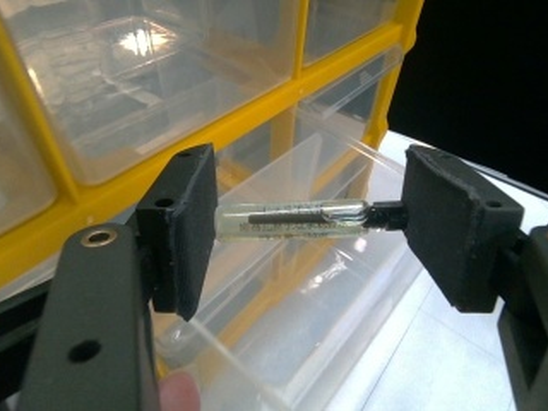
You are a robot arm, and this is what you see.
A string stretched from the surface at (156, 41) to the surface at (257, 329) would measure 25.8 centimeters.
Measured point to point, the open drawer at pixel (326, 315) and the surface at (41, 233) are 26.5 centimeters apart.
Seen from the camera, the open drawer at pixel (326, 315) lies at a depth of 33.7 centimeters.
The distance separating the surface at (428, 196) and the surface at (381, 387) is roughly 25.8 centimeters.
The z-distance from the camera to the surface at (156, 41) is 12.7 centimeters.
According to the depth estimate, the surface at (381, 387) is 29.6 centimeters from the camera.
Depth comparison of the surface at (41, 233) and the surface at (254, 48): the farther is the surface at (254, 48).
